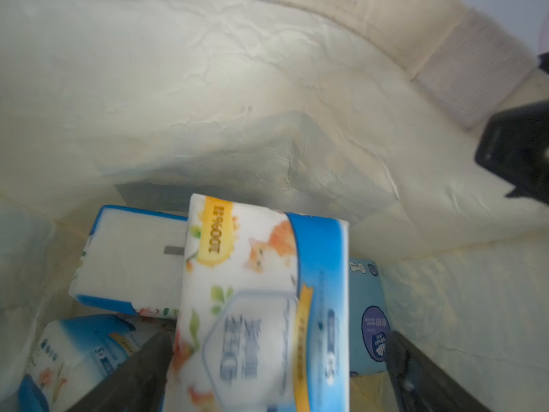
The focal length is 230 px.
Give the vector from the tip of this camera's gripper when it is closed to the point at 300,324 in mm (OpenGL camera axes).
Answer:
(11, -1, -15)

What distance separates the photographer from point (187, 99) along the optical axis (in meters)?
0.119

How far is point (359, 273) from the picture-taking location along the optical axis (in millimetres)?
242

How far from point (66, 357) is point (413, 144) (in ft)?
0.837

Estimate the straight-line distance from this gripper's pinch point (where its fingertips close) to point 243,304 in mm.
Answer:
21

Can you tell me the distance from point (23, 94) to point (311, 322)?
0.153 m

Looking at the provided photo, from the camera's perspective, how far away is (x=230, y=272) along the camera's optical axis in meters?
0.107

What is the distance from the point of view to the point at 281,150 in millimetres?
178

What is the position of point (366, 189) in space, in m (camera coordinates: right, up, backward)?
(0.068, 0.011, -0.169)

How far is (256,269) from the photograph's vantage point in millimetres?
111

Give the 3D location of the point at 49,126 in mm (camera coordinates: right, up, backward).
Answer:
(-105, 35, -111)

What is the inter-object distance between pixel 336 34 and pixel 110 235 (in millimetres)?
181

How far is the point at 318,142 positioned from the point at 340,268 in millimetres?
83

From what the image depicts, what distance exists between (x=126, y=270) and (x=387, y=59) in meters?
0.195

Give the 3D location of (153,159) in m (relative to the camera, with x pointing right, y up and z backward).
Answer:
(-0.080, 0.028, -0.155)

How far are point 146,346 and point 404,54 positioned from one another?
155 millimetres

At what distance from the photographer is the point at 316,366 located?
10.6 cm

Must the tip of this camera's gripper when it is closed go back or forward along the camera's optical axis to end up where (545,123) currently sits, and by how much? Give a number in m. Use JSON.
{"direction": "back", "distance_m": 0.033}

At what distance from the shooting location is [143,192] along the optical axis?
18.8cm

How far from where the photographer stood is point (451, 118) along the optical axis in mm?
110

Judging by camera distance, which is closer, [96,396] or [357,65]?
[96,396]

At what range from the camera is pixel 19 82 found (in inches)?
3.57

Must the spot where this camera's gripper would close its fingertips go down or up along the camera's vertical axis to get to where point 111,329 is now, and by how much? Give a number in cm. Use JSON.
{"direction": "down", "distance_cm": 3.7}

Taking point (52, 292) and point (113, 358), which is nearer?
point (113, 358)

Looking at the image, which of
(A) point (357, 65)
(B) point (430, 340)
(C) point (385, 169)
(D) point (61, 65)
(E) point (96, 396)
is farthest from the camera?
(B) point (430, 340)

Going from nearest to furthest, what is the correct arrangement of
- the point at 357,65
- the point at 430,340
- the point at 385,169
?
1. the point at 357,65
2. the point at 385,169
3. the point at 430,340

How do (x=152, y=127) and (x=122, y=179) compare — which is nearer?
(x=152, y=127)
